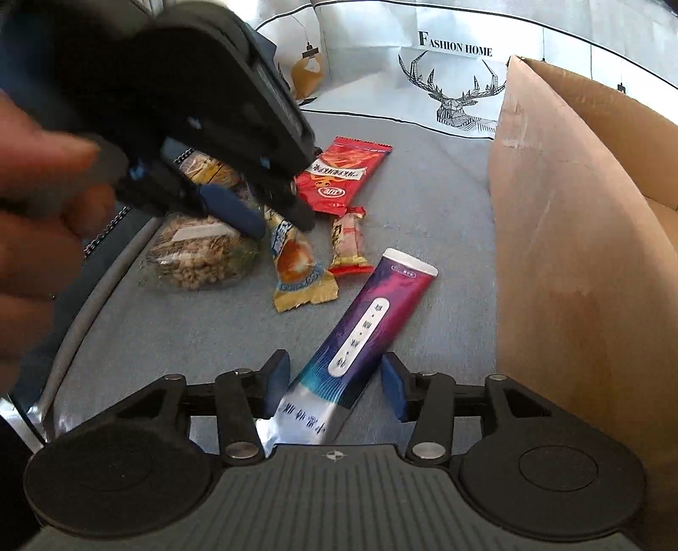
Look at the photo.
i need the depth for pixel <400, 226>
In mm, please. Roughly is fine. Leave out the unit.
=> 241
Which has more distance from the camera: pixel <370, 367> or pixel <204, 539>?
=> pixel <370, 367>
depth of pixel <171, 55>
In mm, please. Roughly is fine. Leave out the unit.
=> 60
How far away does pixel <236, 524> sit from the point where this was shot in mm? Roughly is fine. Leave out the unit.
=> 37
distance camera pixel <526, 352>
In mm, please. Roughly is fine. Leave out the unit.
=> 129
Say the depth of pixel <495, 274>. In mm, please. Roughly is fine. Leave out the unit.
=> 210
